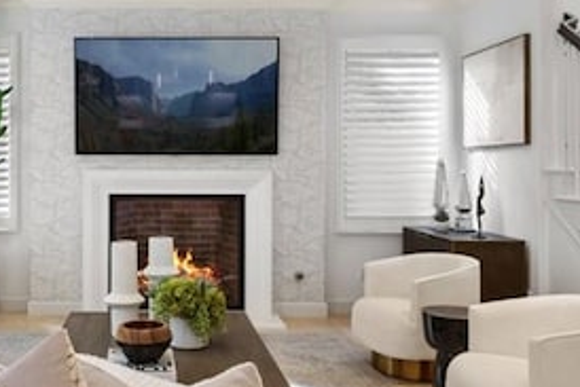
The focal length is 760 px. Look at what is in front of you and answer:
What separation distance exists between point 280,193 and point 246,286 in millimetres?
805

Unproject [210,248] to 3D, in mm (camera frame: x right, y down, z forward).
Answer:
(-667, 453, 6269)

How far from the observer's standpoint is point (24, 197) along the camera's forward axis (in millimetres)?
6010

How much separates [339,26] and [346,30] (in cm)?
6

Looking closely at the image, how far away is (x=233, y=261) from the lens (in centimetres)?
625

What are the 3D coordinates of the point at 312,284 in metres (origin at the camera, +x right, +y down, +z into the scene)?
(0.16, 0.74, 6.35)

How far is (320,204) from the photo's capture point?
6.32 metres

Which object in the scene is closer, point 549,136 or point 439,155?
point 549,136

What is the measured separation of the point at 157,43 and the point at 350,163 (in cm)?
188

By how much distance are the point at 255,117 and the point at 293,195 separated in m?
0.71

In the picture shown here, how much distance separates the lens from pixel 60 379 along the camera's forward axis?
1411 millimetres

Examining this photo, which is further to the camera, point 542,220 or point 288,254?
point 288,254

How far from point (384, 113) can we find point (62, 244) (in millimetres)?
2878

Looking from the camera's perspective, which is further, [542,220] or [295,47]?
[295,47]

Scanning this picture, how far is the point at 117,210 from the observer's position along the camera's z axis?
613 cm

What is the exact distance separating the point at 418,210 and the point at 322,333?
1450mm

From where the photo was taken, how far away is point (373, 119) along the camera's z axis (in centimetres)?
647

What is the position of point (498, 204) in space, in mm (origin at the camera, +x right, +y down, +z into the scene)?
(1519, 70, 5937)

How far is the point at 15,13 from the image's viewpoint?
5969 millimetres

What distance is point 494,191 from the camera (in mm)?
6010

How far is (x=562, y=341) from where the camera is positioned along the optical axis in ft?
9.84
